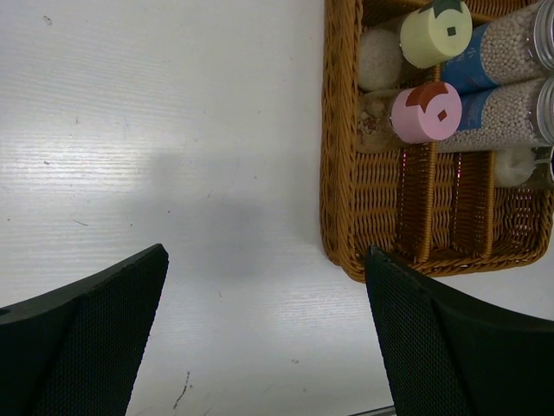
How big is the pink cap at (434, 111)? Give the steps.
Real size ≈ 5.6 cm
Endpoints: (391, 118), (462, 107)
Size in pixels = √((462 - 391)² + (118 - 107)²) = 72 px
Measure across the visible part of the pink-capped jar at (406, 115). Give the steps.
Real size ≈ 4.5 cm
Endpoints: (403, 90), (411, 143)
Size in pixels = √((411 - 403)² + (143 - 90)²) = 54 px
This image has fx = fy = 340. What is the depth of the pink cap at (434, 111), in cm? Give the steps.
Distance from the camera = focal length × real size / size in pixels = 340 × 5.6 / 72 = 26.4 cm
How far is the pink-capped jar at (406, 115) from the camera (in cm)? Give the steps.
Distance from the camera = focal length × real size / size in pixels = 340 × 4.5 / 54 = 28.3 cm
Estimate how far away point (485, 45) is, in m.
0.30
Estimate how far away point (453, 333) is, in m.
0.07
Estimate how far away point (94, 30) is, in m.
0.29
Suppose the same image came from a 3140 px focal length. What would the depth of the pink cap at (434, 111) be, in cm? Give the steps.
Distance from the camera = focal length × real size / size in pixels = 3140 × 5.6 / 72 = 244.2 cm
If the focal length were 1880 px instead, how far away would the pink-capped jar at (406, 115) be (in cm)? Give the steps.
Distance from the camera = focal length × real size / size in pixels = 1880 × 4.5 / 54 = 156.7 cm
